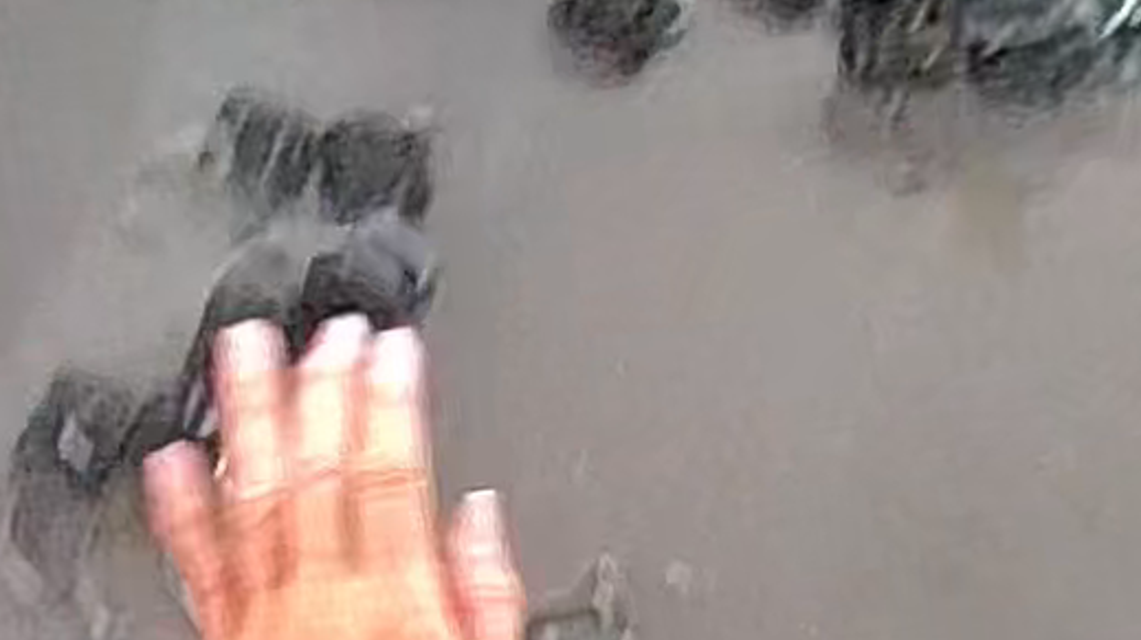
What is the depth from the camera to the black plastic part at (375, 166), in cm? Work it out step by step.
Edge pixels: (317, 166), (433, 166)
True size across the view ≈ 3.6 cm
Apparent size = 433 − 317 = 116 px
Focal length ≈ 1670 px
Distance = focal length × true size ÷ apparent size = 1670 × 3.6 ÷ 116 = 51.8 cm
